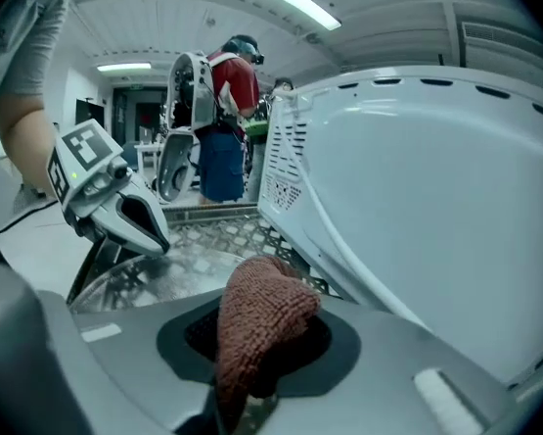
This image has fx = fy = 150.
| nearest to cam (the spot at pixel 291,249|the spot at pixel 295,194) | The spot at pixel 295,194 |
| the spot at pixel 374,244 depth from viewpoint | 10.1 centimeters |
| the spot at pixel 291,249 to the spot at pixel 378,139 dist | 23.0 centimeters |
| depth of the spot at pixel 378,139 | 8.7 centimeters |
